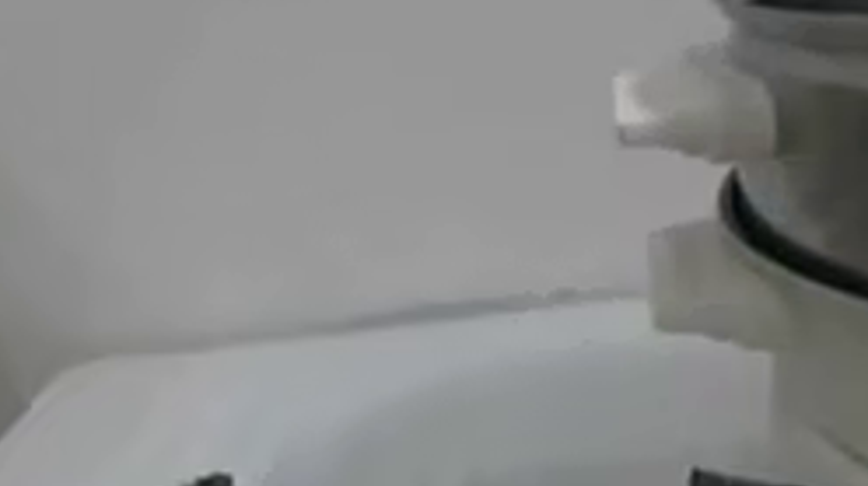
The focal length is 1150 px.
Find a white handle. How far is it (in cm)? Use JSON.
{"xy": [694, 106], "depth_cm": 32.5}
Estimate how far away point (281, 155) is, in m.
0.712
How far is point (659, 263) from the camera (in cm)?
37.5
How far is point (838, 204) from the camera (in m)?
0.294
